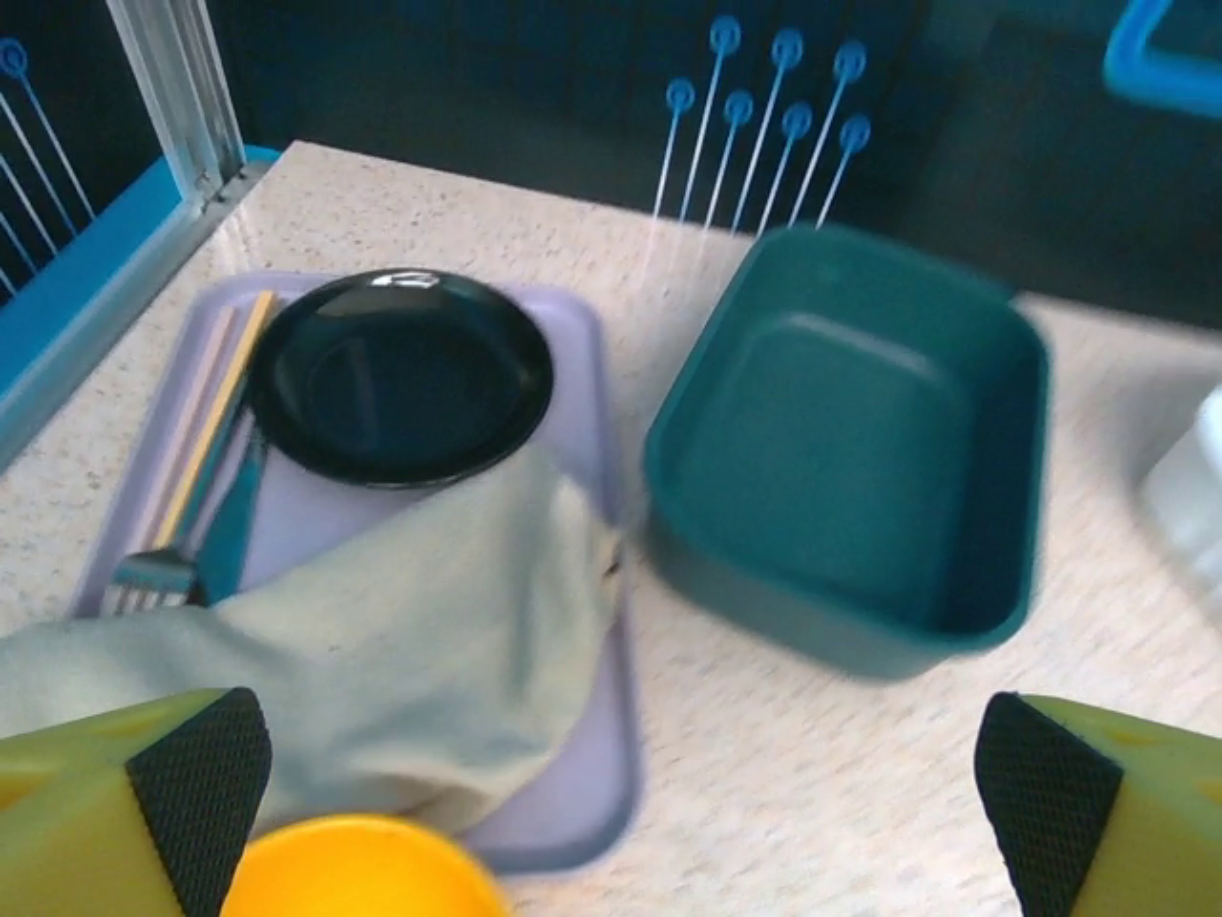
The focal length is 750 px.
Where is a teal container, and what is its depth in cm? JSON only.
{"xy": [846, 440], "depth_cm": 40.9}
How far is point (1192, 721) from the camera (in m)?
0.334
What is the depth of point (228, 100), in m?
0.501
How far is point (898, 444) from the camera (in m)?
0.413
